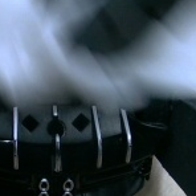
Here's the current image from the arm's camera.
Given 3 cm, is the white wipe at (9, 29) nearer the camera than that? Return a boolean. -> False
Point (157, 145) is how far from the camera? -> Around 8.7 cm
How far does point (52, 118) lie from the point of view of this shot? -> Around 7.5 cm
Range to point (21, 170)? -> Around 7.5 cm
